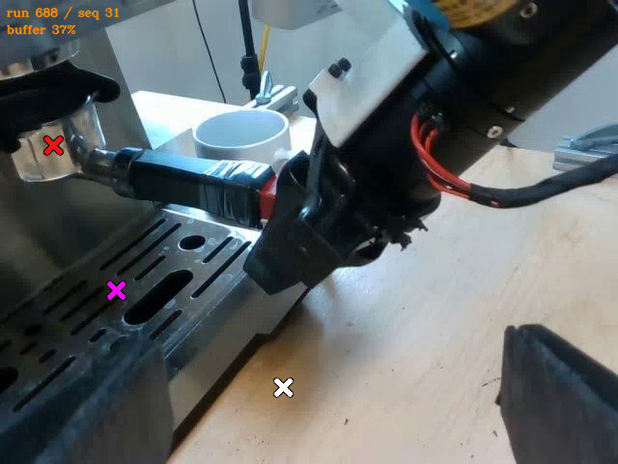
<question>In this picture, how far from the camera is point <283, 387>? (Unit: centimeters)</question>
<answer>Roughly 37.5 cm from the viewpoint.</answer>
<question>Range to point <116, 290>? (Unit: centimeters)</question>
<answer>Approximately 38.2 cm.</answer>
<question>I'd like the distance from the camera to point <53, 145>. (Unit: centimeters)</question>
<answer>Roughly 29.1 cm.</answer>
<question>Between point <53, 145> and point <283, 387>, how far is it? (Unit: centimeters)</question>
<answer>About 19.6 cm.</answer>
